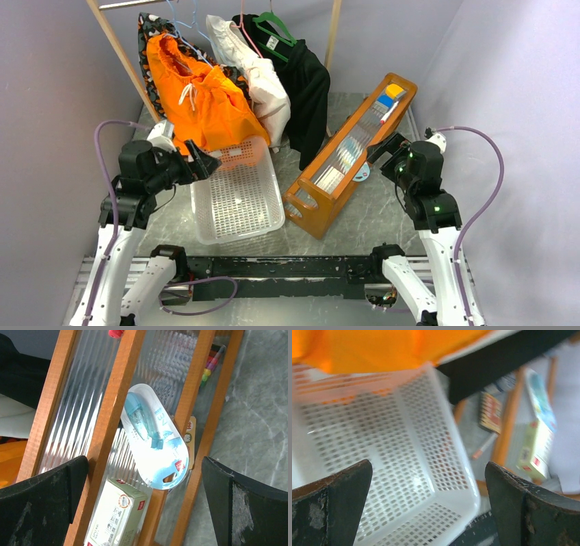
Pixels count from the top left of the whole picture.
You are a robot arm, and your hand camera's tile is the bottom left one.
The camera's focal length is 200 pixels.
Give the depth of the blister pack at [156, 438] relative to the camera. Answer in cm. 26.5 centimeters, roughly.
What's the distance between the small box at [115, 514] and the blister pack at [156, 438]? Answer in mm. My estimate is 113 millimeters.
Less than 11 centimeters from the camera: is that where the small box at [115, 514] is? no
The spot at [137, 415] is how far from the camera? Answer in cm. 28.4 centimeters from the camera.
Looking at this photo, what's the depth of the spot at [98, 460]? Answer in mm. I'd say 145 millimeters.
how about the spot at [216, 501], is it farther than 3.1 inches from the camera yes
